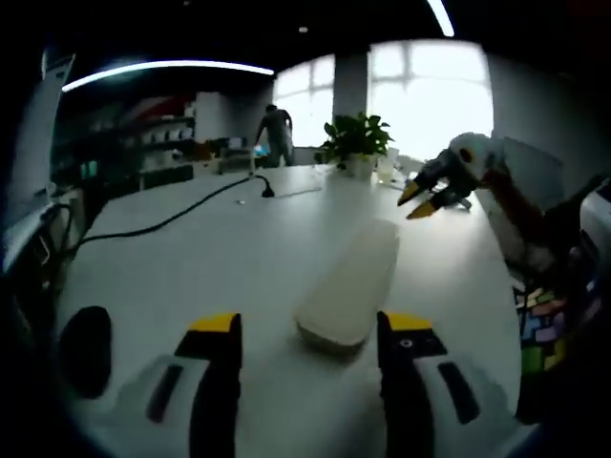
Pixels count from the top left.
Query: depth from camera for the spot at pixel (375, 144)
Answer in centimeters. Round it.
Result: Roughly 97 cm from the viewpoint.
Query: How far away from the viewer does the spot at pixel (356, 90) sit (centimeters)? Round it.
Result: Looks like 244 cm.
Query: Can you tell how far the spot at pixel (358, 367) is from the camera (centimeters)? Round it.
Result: Close to 12 cm.
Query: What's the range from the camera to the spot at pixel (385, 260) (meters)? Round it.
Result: It's 0.22 m away.
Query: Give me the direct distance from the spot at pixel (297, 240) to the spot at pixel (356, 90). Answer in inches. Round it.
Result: Close to 120 in.
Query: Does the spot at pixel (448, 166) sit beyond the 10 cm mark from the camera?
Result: yep
